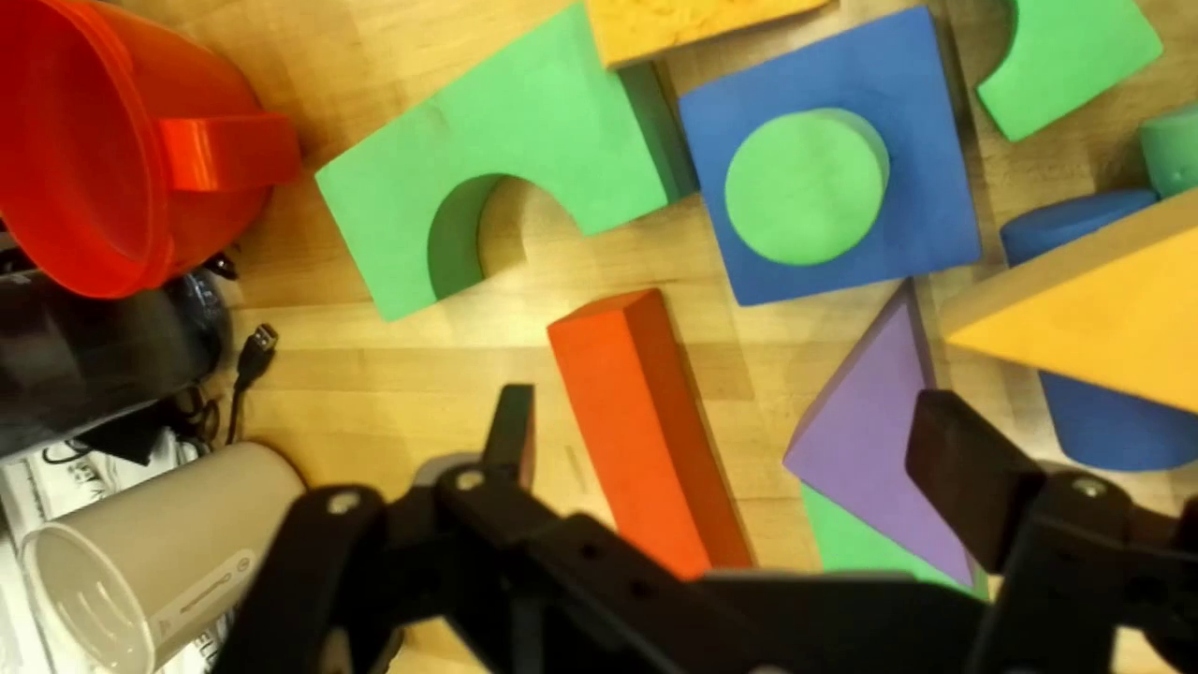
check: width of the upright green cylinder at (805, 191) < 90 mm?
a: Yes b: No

a: Yes

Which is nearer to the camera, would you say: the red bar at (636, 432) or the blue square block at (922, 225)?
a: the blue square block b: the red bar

a: the blue square block

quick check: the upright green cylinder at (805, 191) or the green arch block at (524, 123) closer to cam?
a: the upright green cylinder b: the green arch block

a: the upright green cylinder

